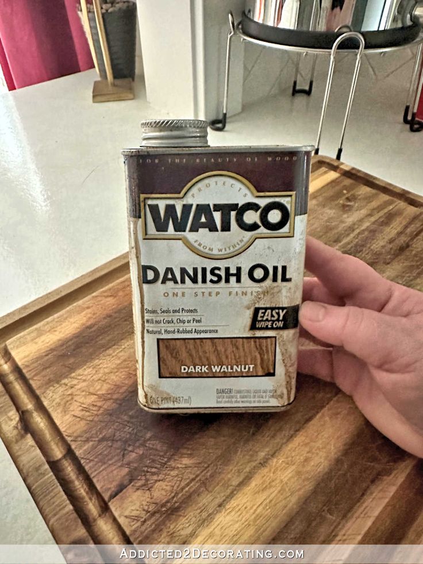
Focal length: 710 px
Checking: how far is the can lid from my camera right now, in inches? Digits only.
14.9
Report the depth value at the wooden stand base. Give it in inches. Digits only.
38.0
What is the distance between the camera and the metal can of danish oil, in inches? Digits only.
15.3
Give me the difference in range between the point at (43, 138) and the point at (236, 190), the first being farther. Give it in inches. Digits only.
19.0
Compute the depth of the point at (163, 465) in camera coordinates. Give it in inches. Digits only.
16.3
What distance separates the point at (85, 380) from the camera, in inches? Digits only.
18.2
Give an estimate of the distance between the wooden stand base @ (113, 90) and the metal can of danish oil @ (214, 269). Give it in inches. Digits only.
25.4
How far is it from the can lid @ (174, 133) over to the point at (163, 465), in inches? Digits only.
7.5
